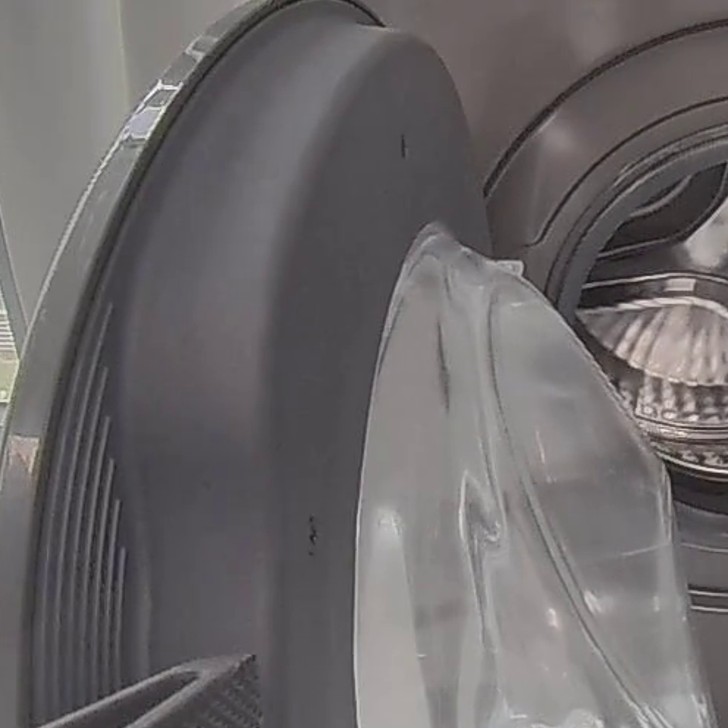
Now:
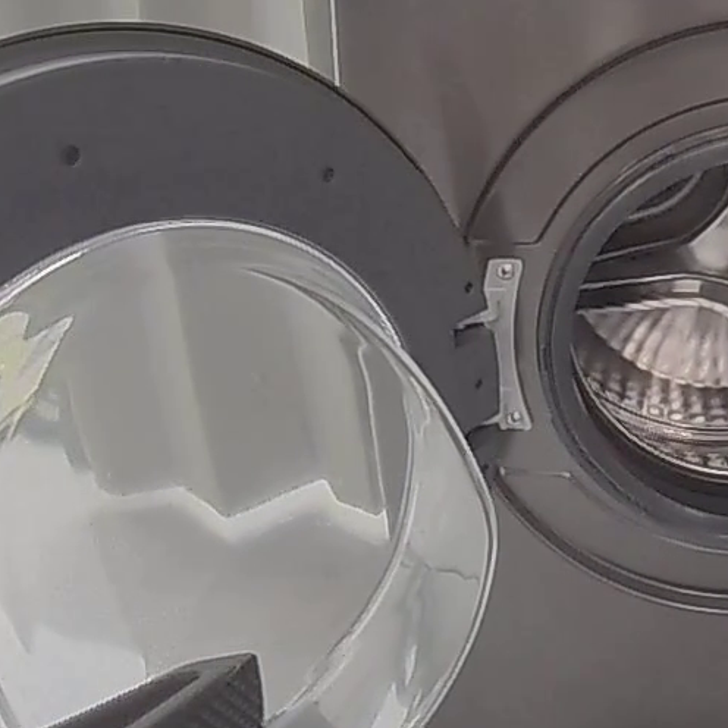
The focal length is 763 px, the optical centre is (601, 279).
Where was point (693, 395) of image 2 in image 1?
[686, 393]
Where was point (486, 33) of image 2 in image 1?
[484, 32]
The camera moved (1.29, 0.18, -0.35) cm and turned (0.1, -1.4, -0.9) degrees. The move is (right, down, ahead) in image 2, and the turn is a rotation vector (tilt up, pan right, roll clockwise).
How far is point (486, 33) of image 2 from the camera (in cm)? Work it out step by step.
Same point in image 1: (484, 32)
Lens distortion: too large to triangulate
Depth ~ 46.2 cm
